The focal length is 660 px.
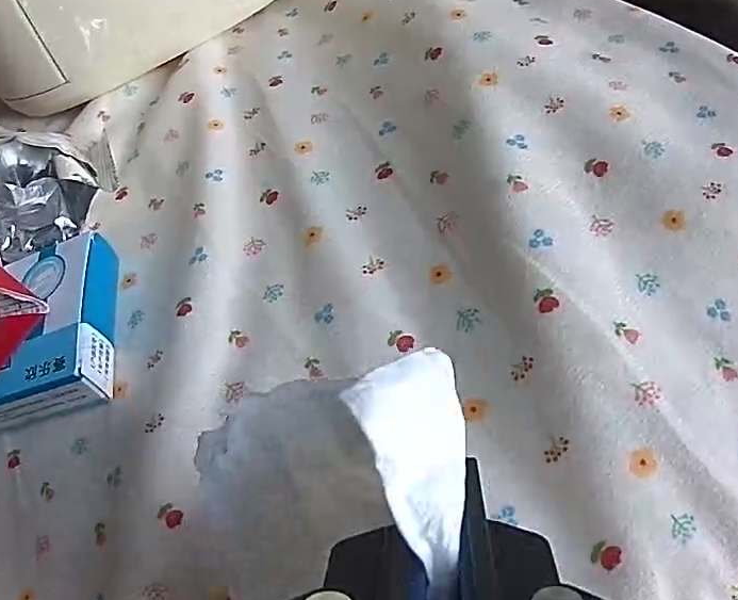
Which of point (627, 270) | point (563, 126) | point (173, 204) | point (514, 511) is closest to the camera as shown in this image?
point (514, 511)

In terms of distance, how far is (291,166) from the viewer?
254 mm

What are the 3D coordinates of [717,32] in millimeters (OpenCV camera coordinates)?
(287, -228, 461)

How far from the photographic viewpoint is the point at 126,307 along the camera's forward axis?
0.239 meters

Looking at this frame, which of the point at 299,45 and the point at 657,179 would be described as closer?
the point at 657,179

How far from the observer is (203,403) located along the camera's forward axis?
0.666 feet

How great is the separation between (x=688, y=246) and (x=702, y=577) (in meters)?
0.100

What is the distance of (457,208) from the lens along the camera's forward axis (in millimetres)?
214

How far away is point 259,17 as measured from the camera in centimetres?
33.1

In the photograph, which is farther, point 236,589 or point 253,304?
point 253,304

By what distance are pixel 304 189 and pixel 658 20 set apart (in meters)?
0.169

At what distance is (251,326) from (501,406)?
8.9cm

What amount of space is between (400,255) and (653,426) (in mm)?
100

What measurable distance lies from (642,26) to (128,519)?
273 millimetres

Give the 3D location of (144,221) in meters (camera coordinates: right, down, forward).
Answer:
(-0.095, -0.033, 0.263)

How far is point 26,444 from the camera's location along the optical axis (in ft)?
0.709

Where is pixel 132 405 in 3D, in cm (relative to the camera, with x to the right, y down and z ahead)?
(-8.1, 3.5, 21.1)

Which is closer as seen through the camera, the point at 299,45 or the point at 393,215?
the point at 393,215

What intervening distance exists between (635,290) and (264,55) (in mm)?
216

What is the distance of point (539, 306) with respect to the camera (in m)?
0.183

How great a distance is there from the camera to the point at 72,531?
0.628 feet

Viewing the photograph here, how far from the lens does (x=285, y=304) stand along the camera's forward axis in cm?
21.9

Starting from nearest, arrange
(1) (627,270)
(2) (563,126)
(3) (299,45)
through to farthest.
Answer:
(1) (627,270), (2) (563,126), (3) (299,45)
